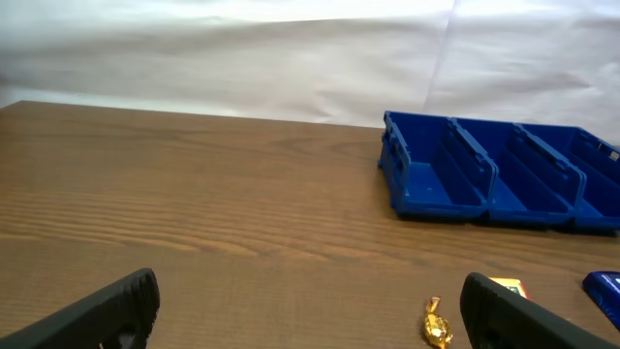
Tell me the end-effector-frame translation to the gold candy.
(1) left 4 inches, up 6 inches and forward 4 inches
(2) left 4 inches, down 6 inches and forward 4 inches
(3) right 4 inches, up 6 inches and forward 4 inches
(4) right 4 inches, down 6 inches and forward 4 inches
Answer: (4)
